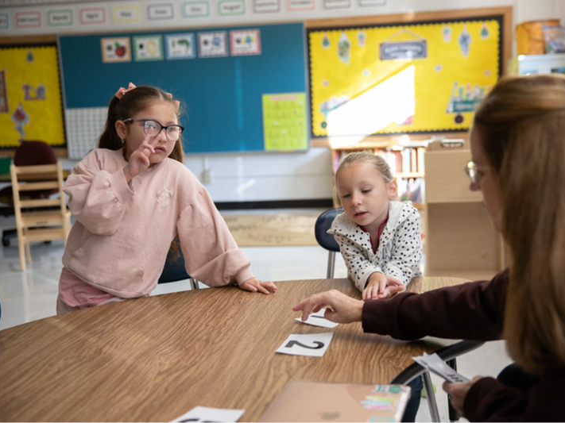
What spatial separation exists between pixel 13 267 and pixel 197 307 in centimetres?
376

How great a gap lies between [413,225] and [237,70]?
5024 millimetres

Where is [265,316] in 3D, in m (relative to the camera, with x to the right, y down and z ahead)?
(-0.04, 0.24, 1.29)

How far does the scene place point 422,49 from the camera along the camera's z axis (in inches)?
238

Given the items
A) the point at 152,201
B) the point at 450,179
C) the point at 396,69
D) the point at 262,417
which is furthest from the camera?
the point at 396,69

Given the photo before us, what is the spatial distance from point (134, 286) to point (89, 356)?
0.53 m

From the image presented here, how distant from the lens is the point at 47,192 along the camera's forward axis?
17.2 feet

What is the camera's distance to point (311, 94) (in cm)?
632

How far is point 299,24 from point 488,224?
372cm

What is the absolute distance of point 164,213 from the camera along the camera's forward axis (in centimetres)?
165

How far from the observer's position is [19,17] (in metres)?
6.62

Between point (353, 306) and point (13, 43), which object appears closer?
point (353, 306)

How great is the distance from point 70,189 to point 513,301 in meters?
1.19

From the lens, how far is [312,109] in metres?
6.35

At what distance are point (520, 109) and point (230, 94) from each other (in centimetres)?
584

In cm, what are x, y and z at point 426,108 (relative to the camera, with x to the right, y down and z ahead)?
(154, -110, 614)

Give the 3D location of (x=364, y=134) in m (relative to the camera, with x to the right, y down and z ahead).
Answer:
(0.90, -0.84, 6.30)

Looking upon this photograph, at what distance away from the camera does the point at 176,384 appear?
3.17 feet

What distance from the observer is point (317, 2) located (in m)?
6.14

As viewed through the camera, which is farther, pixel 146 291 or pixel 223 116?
pixel 223 116

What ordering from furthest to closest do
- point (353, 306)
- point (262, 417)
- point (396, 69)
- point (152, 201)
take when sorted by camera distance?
1. point (396, 69)
2. point (152, 201)
3. point (353, 306)
4. point (262, 417)

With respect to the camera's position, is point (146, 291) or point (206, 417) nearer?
point (206, 417)

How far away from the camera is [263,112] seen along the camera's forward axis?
6.36m
